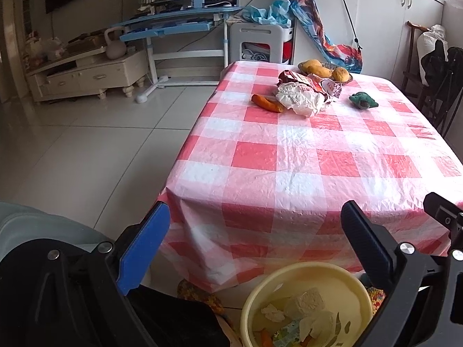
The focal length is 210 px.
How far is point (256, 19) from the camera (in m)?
1.132
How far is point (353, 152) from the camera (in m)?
0.290
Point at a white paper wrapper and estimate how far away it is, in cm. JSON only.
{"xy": [299, 97], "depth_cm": 35.5}
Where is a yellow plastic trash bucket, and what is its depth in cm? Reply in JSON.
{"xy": [345, 296], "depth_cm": 29.6}
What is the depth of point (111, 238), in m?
0.560
